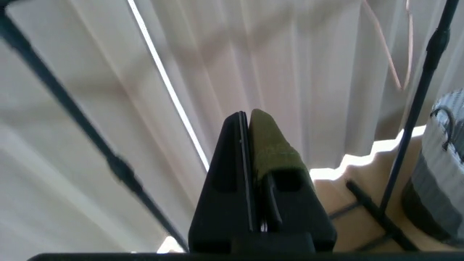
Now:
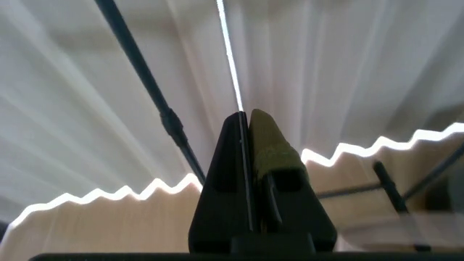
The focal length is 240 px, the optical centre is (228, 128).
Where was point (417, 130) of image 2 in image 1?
[373, 142]
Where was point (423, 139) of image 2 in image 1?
[380, 151]
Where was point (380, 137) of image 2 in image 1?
[345, 155]
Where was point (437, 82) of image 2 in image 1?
[368, 96]
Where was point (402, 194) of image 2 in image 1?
[380, 206]
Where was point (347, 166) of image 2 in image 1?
[323, 193]
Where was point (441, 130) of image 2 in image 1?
[394, 138]
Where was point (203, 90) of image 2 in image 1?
[161, 143]
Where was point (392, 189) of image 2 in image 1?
[370, 203]
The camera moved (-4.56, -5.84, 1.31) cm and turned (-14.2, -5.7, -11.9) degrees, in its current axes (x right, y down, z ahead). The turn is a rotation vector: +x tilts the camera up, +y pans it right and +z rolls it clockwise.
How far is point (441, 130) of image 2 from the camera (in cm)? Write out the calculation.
Same point in image 1: (394, 138)
Lens distortion: too large to triangulate
Depth ~ 111.0 cm
